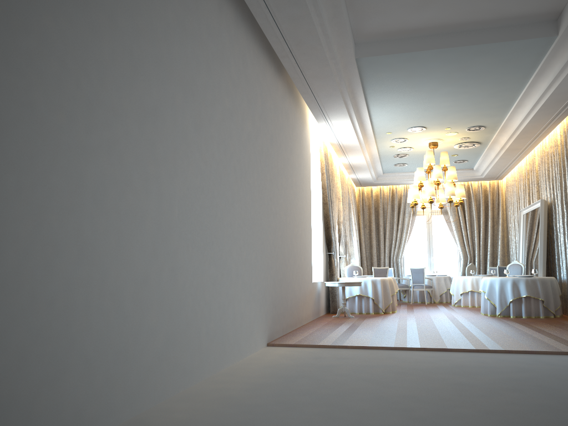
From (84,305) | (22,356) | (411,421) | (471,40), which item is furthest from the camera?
(471,40)

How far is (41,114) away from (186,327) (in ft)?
7.55

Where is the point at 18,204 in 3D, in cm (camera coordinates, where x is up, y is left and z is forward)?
(4, 135, 250)

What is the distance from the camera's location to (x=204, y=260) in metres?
4.78

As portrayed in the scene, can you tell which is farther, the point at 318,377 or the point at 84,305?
the point at 318,377

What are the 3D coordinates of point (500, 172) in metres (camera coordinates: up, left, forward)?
(1.28, -6.81, 15.46)

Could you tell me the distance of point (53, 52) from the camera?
2.80 metres

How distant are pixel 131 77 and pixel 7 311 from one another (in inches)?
75.3

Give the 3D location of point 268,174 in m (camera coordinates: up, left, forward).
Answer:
(0.56, 0.22, 7.17)

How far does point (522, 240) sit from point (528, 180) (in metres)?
1.69

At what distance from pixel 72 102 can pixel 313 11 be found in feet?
12.7

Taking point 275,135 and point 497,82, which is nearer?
point 275,135

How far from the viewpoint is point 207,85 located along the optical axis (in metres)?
5.02

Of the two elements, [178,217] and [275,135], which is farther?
[275,135]

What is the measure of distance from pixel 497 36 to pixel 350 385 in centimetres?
568

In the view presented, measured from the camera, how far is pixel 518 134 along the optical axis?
11219mm

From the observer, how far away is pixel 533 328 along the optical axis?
836 cm

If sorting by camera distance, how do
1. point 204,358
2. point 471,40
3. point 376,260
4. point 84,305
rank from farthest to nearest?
point 376,260, point 471,40, point 204,358, point 84,305

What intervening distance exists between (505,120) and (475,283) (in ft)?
15.5

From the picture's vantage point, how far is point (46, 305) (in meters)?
2.67

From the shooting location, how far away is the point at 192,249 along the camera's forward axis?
452 centimetres

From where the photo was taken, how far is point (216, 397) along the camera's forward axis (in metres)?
3.97

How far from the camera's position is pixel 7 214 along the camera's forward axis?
243 centimetres
